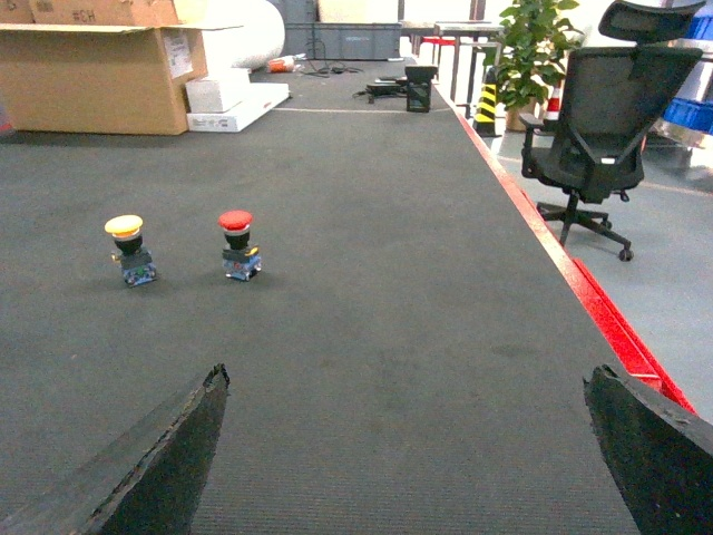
What distance separates the surface at (x=577, y=78) from the camera? Measure in cm. Number only.

183.9

distance camera the surface at (x=318, y=166)
Measure in cm. Number only.

94.6

Let me know how far beyond the surface at (x=509, y=378) the surface at (x=48, y=219) sits along the viewing direction. Measure in cm. Number only.

30.2

So is the surface at (x=598, y=313) further from the camera than 30 centimetres, would you say? Write 1 for yes and 0 for no.

1

what's the real distance the surface at (x=509, y=378) to the surface at (x=261, y=284)
Measure in cm. Number only.

29.9

Guess how far the surface at (x=228, y=148) is from the lens. Measure in cm. Number only.

105.5

dist the surface at (x=598, y=313) to the surface at (x=228, y=148)? Measure in cm. Number only.

87.4

